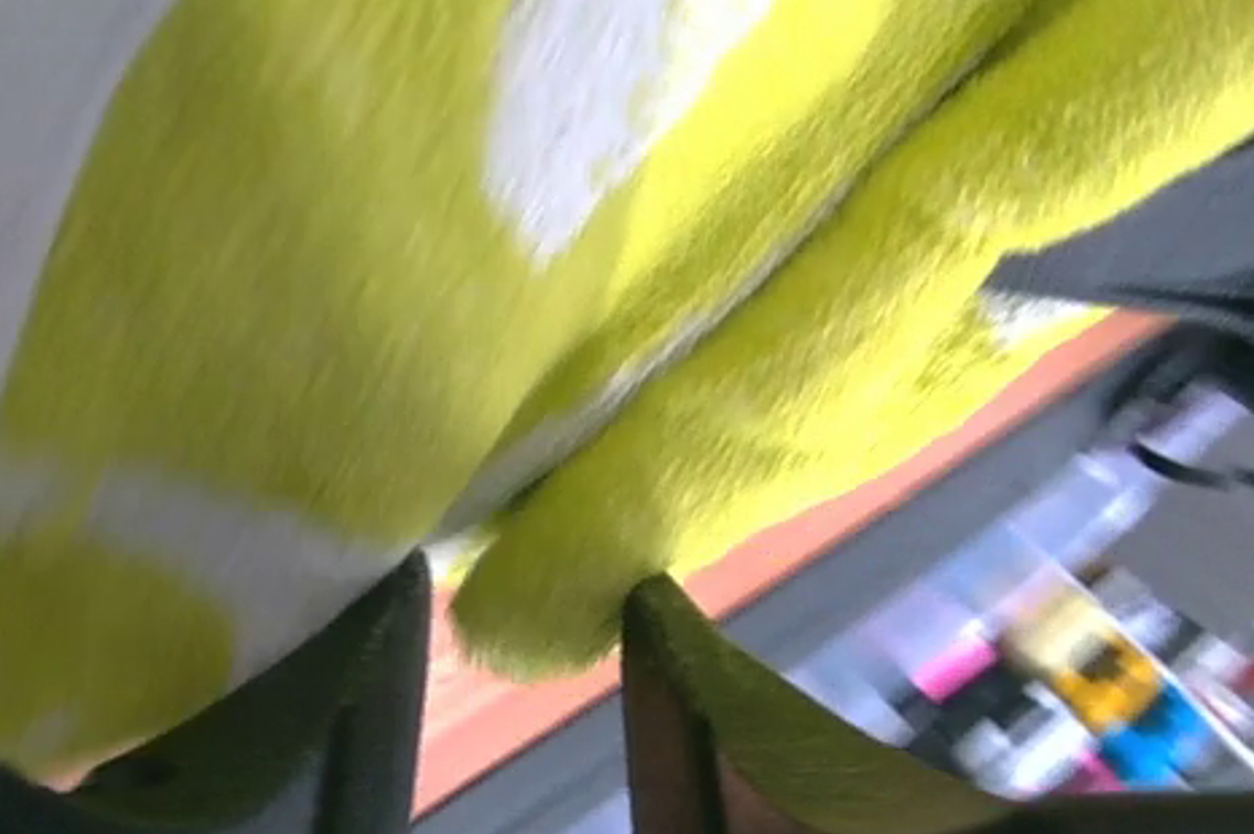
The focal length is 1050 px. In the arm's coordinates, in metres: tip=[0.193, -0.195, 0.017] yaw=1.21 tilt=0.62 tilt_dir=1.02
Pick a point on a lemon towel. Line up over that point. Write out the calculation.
Lemon towel: at (300, 181)
Going straight down, the gripper lands at: (521, 577)
Gap right in the image: about -0.016 m
Gap up in the image: about 0.077 m
Image right, in the arm's axes = (cos(yaw), sin(yaw)) = (cos(1.21), sin(1.21)) = (0.353, 0.936)
Image up, in the arm's axes = (-sin(yaw), cos(yaw)) = (-0.936, 0.353)
Move = gap right * image right + gap up * image up = -0.016 * (0.353, 0.936) + 0.077 * (-0.936, 0.353) = (-0.078, 0.012) m
New position = tip + move = (0.193, -0.195) + (-0.078, 0.012) = (0.115, -0.183) m
Length of the move = sqrt((-0.078)^2 + 0.012^2) = 0.079 m
Lined up before the move (within 0.02 m)? 0.079 >= 0.02, so no
